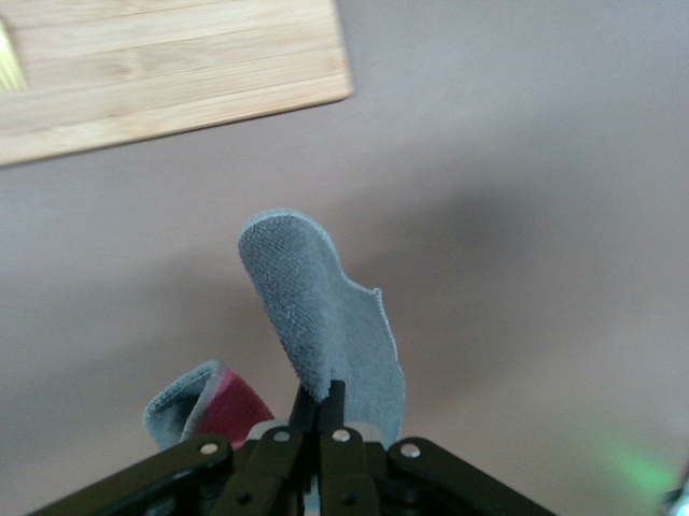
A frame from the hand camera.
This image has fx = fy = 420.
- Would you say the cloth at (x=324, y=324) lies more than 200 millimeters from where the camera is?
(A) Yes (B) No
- (B)
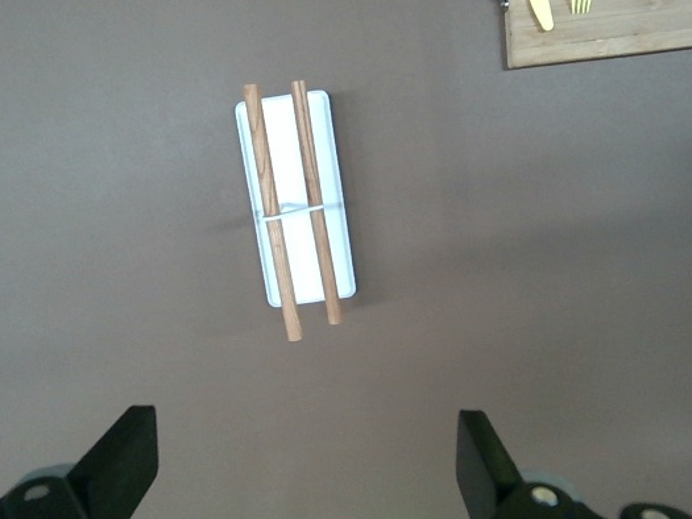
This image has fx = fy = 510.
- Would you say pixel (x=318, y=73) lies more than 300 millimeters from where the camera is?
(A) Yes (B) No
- (A)
